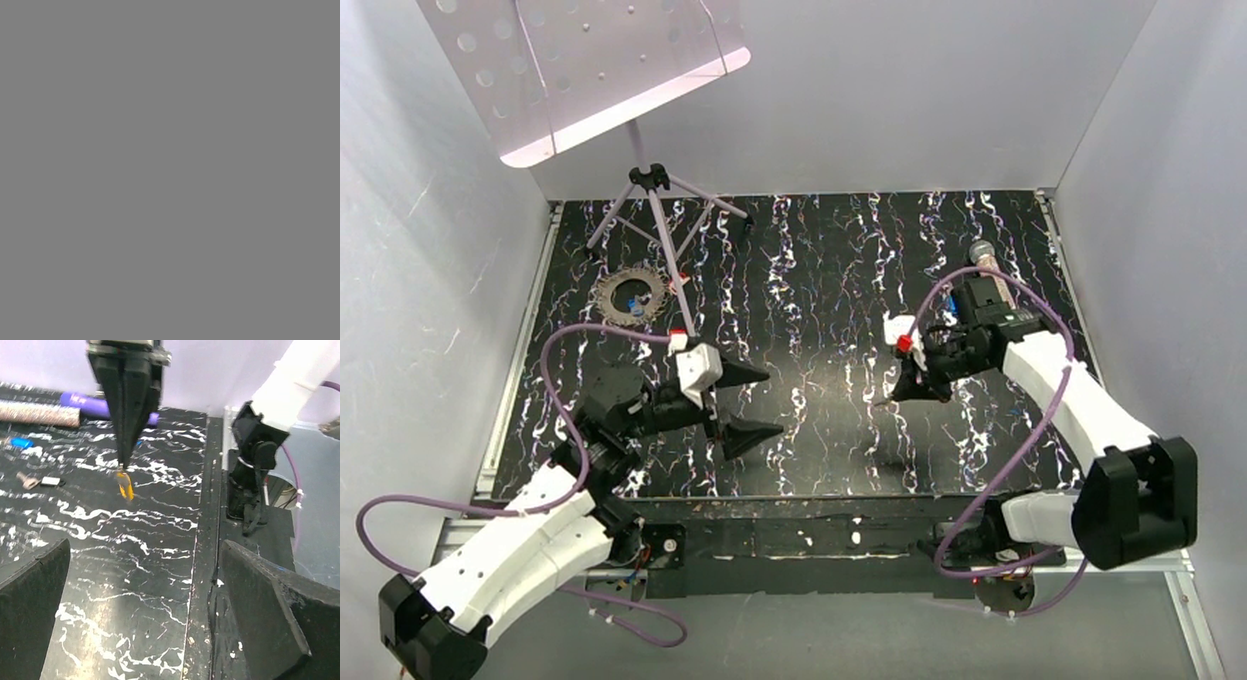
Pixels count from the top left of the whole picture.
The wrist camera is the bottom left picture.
Q1. The silver key located at <32, 480>: nearer than 10 inches to the end effector's fingertips? True or false?
A1. false

